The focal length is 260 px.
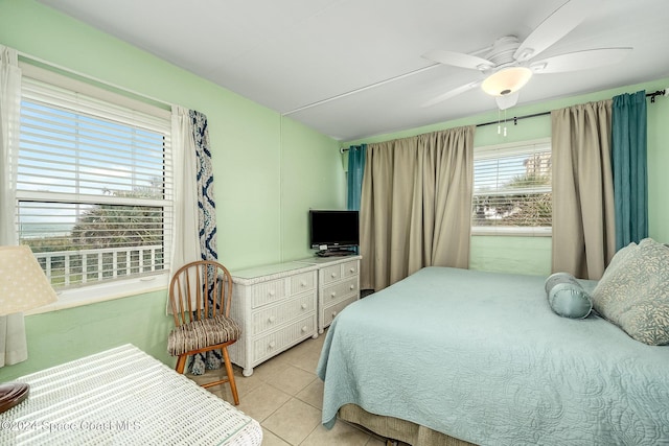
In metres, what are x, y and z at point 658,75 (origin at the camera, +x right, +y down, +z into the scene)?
(2.77, -1.26, 2.25)

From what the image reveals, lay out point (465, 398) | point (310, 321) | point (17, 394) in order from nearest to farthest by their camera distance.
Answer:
point (17, 394) → point (465, 398) → point (310, 321)

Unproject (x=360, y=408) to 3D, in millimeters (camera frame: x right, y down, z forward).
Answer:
(147, 1067, 1507)

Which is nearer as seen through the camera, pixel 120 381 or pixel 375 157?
pixel 120 381

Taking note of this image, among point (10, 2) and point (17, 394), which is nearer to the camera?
point (17, 394)

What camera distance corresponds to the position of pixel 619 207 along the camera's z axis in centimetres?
235

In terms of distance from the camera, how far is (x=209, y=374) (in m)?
2.13

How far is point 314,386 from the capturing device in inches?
78.9

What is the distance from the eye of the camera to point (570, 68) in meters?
1.66

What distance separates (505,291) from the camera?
1.99 metres

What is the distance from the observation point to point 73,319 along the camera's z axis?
5.30 feet

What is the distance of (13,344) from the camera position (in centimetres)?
138

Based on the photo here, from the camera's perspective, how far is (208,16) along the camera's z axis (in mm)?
1601

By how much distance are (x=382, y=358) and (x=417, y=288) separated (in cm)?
84

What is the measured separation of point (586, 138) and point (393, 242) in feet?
7.18

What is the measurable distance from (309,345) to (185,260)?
1451 millimetres

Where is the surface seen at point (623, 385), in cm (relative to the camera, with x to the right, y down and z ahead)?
(109, 62, 99)

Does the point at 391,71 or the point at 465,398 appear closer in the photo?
the point at 465,398

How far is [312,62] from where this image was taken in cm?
209

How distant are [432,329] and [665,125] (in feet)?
9.62

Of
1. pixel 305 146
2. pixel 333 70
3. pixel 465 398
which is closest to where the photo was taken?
pixel 465 398

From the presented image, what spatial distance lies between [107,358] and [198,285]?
35.3 inches

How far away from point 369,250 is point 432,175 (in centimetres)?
131
